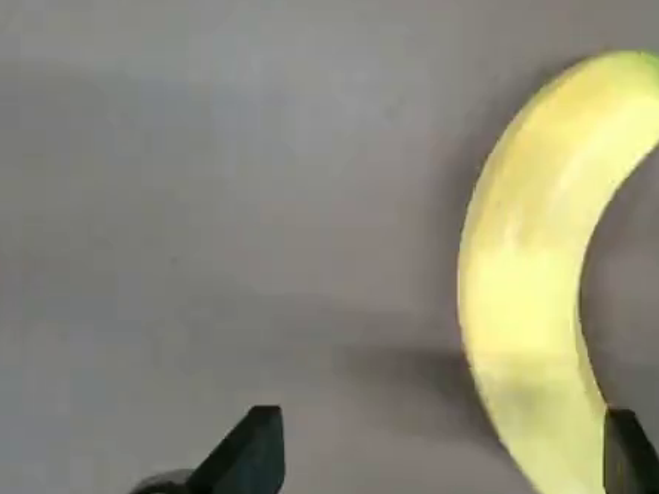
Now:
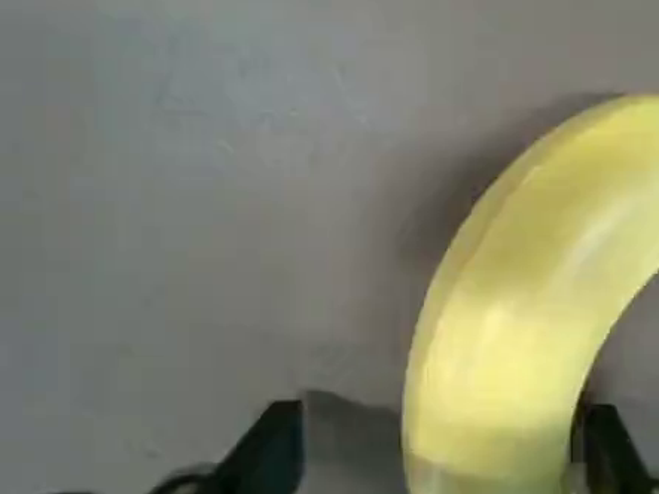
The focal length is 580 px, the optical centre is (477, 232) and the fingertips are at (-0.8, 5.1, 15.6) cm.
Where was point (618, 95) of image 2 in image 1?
[581, 59]
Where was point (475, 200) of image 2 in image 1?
[486, 158]
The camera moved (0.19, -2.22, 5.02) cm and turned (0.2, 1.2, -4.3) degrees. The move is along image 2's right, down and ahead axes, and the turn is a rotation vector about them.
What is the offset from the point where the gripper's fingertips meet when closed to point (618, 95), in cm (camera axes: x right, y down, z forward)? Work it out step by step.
Match in image 1: (581, 59)
Lens distortion: small, but the parallax is too slight for a reliable depth
Depth ≈ 14.3 cm
Right of the camera = (x - centre x) · depth / focal length = (618 - 477) · 14.3 / 580 = 3.5 cm
Down from the camera = (y - centre y) · depth / focal length = (95 - 232) · 14.3 / 580 = -3.4 cm
Offset = (right, down, depth) - fingertips = (3.5, -3.4, 14.3) - (-0.8, 5.1, 15.6) = (4.3, -8.5, -1.3) cm
Would closing now pinch that exact spot? no
